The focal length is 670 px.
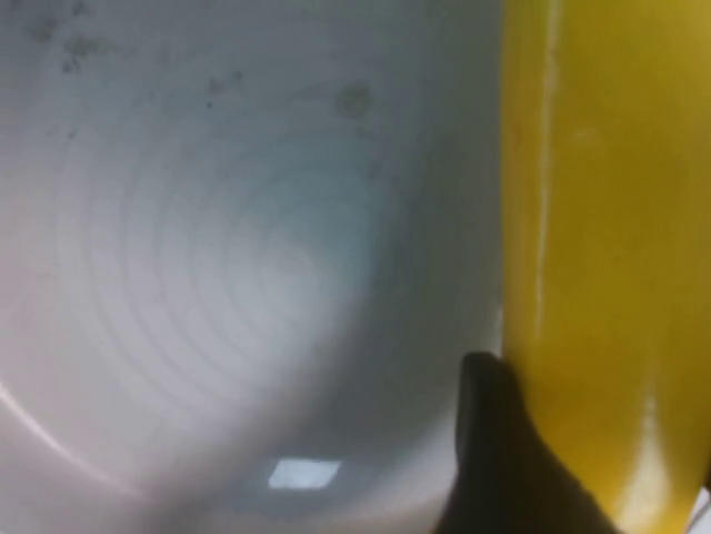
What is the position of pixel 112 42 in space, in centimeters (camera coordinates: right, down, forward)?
(-4.5, -4.5, 12.7)

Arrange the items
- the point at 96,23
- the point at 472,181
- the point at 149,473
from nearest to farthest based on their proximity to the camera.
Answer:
the point at 96,23
the point at 472,181
the point at 149,473

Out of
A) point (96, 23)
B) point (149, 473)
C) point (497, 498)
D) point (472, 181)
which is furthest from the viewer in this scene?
point (149, 473)

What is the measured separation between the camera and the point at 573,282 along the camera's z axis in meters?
0.11

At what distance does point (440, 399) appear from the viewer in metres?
0.17

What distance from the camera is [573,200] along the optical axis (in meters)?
0.10

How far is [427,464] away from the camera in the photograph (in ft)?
0.60

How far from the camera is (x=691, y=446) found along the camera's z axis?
0.382ft

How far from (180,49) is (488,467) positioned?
0.10 meters

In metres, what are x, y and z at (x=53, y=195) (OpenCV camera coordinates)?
(-0.061, -0.017, 0.137)

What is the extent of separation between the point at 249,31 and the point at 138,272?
0.06 metres

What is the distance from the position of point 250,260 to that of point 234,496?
0.223 feet

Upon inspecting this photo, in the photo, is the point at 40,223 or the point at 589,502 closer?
the point at 589,502

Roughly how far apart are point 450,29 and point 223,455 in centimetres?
11.4

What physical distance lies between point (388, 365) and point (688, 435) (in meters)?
0.07

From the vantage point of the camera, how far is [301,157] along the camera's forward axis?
0.14 meters

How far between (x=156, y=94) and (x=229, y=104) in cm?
1.4

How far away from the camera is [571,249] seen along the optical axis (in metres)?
0.10

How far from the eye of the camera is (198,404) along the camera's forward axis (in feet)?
0.54

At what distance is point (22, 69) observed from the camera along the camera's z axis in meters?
0.13

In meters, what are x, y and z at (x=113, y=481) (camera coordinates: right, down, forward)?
(-0.060, 0.050, 0.169)

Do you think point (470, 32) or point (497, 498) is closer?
point (497, 498)

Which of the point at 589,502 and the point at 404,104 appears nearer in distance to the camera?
the point at 589,502
